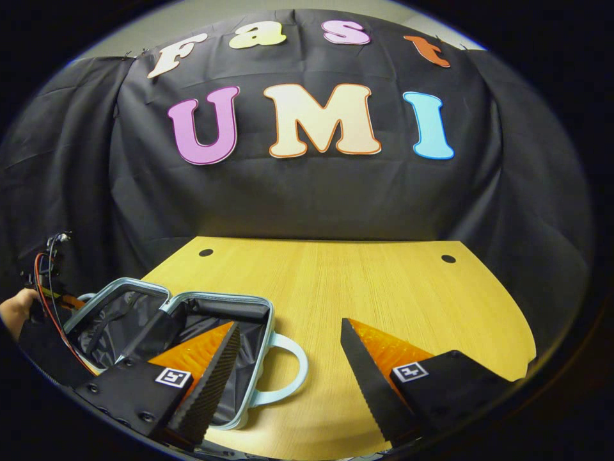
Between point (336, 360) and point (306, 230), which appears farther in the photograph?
point (306, 230)

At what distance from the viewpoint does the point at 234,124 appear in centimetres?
56.0

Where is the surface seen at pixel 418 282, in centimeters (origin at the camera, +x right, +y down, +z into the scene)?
(32.1, 16.1, 50.2)

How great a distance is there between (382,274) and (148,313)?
0.631 meters

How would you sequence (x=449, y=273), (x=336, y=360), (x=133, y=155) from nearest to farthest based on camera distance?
(x=336, y=360) < (x=449, y=273) < (x=133, y=155)

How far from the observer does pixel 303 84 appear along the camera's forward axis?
0.519 meters

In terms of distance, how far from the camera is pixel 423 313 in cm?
39.0

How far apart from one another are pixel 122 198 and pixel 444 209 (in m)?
1.388

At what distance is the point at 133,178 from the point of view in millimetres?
620

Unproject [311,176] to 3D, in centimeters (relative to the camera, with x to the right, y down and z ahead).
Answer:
(1.8, -20.1, 65.0)

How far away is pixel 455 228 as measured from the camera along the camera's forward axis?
0.694 metres

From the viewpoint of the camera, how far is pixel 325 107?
1.821ft

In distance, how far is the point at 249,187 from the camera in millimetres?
671

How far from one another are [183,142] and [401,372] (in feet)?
2.744

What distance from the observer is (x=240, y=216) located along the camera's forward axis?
724 millimetres

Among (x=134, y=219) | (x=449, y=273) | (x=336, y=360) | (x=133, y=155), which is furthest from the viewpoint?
(x=134, y=219)

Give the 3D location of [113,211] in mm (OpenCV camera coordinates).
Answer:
(-889, -112, 621)

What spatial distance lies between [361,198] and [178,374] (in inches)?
27.27

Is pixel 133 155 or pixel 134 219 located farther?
pixel 134 219

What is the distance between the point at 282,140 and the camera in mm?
599

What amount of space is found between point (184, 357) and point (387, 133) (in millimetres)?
756

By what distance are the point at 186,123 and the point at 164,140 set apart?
125 mm
